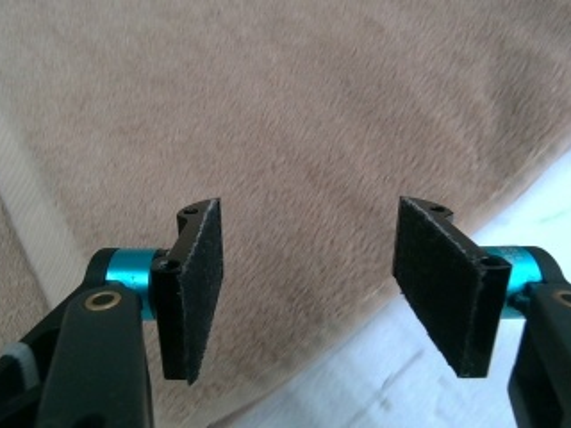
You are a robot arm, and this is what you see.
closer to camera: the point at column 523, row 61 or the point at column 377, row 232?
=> The point at column 377, row 232 is in front.
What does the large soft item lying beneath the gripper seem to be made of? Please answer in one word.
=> Fabric
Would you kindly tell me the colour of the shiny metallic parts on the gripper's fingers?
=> Bright blue or teal
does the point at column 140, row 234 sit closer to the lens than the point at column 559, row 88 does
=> Yes
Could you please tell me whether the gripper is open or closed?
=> It is open
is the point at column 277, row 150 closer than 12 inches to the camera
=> Yes
